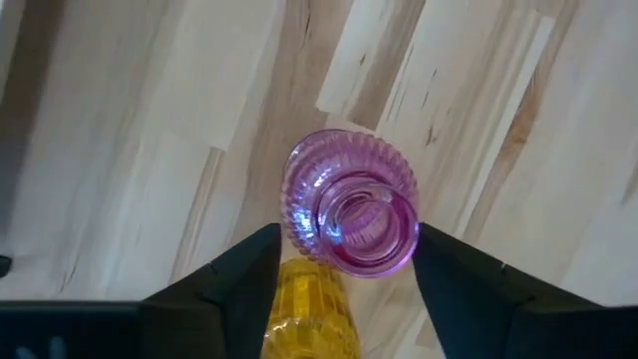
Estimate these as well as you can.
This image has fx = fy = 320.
Which is nearest the camera out of the yellow vase at pixel (310, 314) and the pink ribbed vase at pixel (348, 203)?
the pink ribbed vase
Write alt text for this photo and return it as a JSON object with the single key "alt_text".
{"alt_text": "A gripper's dark jaws near a ribbed, see-through pink-purple vessel and a yellow one on a wooden surface, seen from above."}
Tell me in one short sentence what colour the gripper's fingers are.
The gripper's fingers are black.
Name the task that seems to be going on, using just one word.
Grasping
